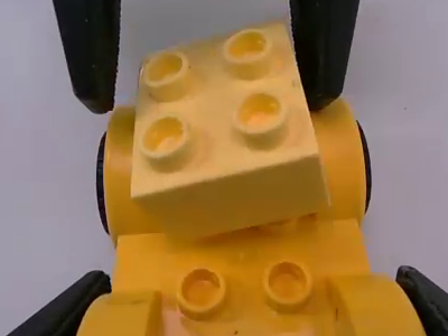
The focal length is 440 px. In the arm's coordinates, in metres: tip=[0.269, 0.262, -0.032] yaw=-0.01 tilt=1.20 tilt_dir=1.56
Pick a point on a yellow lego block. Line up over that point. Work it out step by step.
Yellow lego block: pixel (227, 161)
Spot straight below the gripper: (251, 295)
Error right in the picture ≈ -0.004 m
Error up in the picture ≈ 0.008 m
Picture right, in the arm's axes = (cos(yaw), sin(yaw)) = (cos(-0.01), sin(-0.01)) = (1.000, -0.010)
Picture up, in the arm's axes = (-sin(yaw), cos(yaw)) = (0.010, 1.000)
Move = error right × picture right + error up × picture up = -0.004 × (1.000, -0.010) + 0.008 × (0.010, 1.000) = (-0.004, 0.008) m
New position = tip + move = (0.269, 0.262) + (-0.004, 0.008) = (0.265, 0.270) m
Length of the move = √((-0.004)² + 0.008²) = 0.009 m
Lined up already (within 0.02 m)? 0.009 < 0.02, so yes
